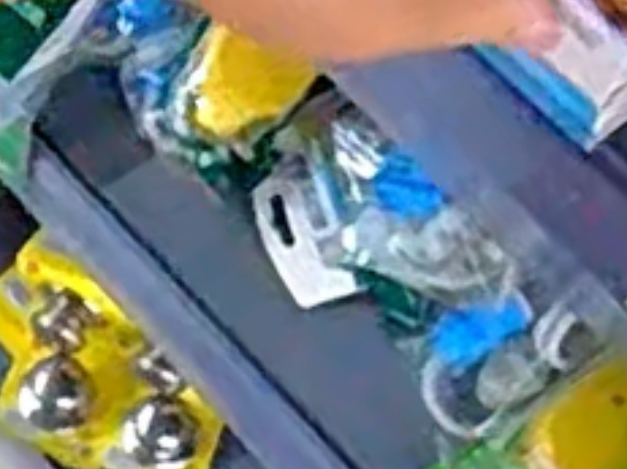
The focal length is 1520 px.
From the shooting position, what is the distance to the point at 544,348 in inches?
30.38

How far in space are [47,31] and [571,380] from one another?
0.325 metres

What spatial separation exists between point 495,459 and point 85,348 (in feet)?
1.740

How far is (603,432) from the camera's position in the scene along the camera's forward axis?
768 millimetres

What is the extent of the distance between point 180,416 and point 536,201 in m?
0.530

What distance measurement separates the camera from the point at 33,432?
121.1cm

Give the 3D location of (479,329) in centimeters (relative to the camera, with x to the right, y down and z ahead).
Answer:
(8.1, 4.7, 76.8)

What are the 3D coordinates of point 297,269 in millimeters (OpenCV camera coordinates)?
(-9, 19, 815)

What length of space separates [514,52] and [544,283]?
374 mm

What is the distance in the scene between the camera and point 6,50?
80.4 cm

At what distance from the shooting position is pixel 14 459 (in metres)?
1.336

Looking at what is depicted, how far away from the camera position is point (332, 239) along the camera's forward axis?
0.808 metres

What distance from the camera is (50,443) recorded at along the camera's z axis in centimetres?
121.3

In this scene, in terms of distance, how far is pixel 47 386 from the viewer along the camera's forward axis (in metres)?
1.219

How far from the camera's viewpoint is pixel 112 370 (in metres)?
1.213

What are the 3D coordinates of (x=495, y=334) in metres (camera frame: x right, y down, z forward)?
(0.089, 0.050, 0.770)
